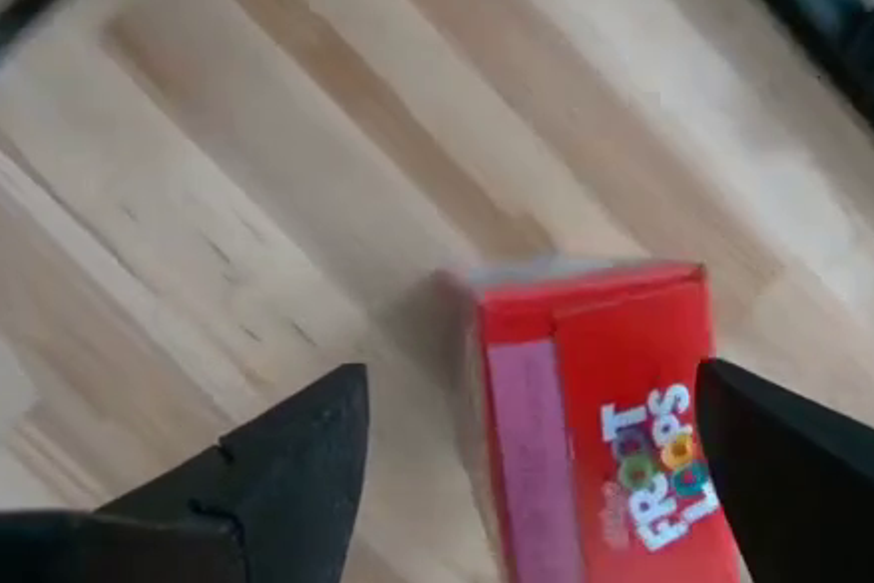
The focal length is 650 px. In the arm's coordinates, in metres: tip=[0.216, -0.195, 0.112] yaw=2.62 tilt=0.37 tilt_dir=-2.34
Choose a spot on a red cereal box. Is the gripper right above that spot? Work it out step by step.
Red cereal box: at (591, 332)
Spot straight below the gripper: (542, 383)
Error right in the picture ≈ 0.009 m
Error up in the picture ≈ 0.009 m
Picture right, in the arm's axes = (cos(yaw), sin(yaw)) = (cos(2.62), sin(2.62)) = (-0.867, 0.498)
Picture up, in the arm's axes = (-sin(yaw), cos(yaw)) = (-0.498, -0.867)
Move = error right · picture right + error up · picture up = 0.009 · (-0.867, 0.498) + 0.009 · (-0.498, -0.867) = (-0.012, -0.003) m
Goal = tip + move = (0.216, -0.195) + (-0.012, -0.003) = (0.204, -0.198) m
Distance to move = √((-0.012)² + (-0.003)²) = 0.012 m
Lined up (within 0.02 m)? 0.012 < 0.02, so yes
